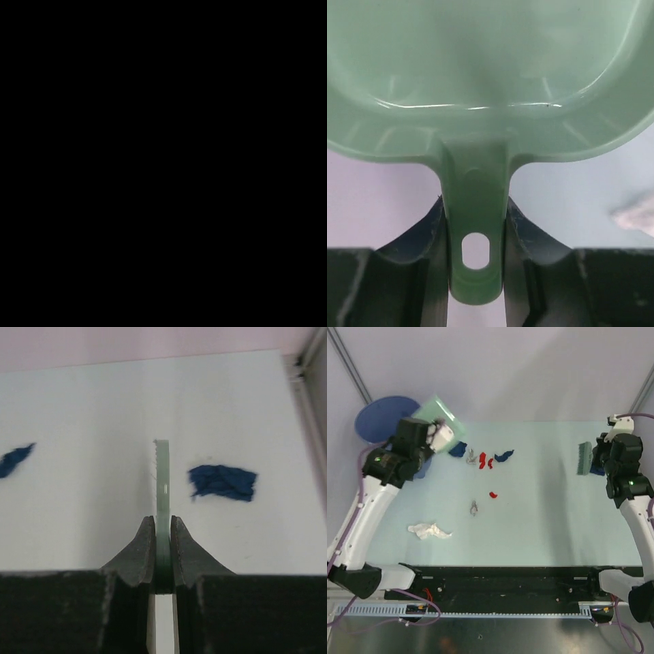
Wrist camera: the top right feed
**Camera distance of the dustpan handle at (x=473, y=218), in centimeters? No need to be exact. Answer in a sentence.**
The dustpan handle at (x=473, y=218) has a depth from the camera of 11 cm.

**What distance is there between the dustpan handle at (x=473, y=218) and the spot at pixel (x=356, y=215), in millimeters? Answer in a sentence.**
The dustpan handle at (x=473, y=218) and the spot at pixel (x=356, y=215) sit about 371 mm from each other.

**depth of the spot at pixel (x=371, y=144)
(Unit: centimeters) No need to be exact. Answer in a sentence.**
Looking through the camera, the spot at pixel (x=371, y=144) is about 10 cm away.

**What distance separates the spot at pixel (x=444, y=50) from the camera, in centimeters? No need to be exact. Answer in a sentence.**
Along the camera's viewing axis, the spot at pixel (x=444, y=50) is 11 cm out.

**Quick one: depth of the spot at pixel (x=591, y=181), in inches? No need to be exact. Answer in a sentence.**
The depth of the spot at pixel (x=591, y=181) is 18 in.

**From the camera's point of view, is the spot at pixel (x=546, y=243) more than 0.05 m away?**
yep

